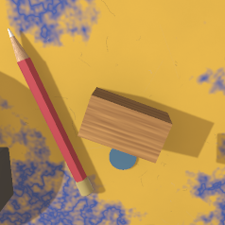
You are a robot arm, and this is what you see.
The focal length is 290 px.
Which sits further from the lens, the coin @ (121, 160) or the block @ (125, 125)?
=> The coin
Which sits further from the lens, the spot at (129, 182) or the spot at (184, 28)?
=> The spot at (129, 182)
Can you tell if the pencil @ (51, 116) is more than 0.1m away from the camera? Reply YES or NO.
=> YES
